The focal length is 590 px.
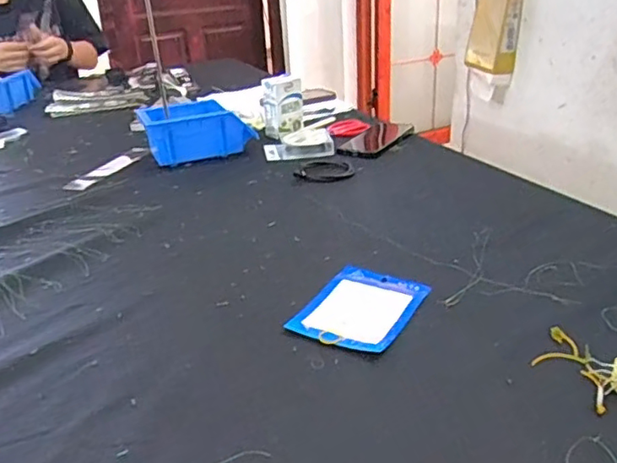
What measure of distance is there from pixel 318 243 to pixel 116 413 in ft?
1.05

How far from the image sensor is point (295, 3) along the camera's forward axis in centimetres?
259.7

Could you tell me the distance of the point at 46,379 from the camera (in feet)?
1.68

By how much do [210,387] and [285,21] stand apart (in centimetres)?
240.5

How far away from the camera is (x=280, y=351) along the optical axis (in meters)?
0.53

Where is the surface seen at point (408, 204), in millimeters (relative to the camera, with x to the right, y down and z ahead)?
(135, -36, 801)

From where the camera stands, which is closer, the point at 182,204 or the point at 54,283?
the point at 54,283

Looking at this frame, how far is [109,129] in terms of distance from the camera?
1.17m

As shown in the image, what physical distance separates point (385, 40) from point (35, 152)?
1849mm

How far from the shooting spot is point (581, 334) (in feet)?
1.72

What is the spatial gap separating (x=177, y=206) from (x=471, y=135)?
4.311 feet

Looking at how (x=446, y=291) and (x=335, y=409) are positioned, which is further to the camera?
(x=446, y=291)

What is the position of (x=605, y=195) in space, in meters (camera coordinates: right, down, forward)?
(0.754, -0.091, 1.508)

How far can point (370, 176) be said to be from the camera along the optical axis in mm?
891

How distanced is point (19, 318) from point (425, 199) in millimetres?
514

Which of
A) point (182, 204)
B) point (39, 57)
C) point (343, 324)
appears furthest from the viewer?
point (39, 57)

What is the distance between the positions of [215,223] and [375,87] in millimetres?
1993

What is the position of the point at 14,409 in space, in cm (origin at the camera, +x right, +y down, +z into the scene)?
(-23.9, 14.4, 48.3)

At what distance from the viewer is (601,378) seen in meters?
0.47

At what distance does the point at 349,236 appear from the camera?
72.8 cm

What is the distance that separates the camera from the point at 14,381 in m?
0.51

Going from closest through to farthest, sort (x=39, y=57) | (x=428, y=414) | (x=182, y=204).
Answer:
(x=428, y=414) → (x=182, y=204) → (x=39, y=57)

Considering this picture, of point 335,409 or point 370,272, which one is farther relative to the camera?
point 370,272
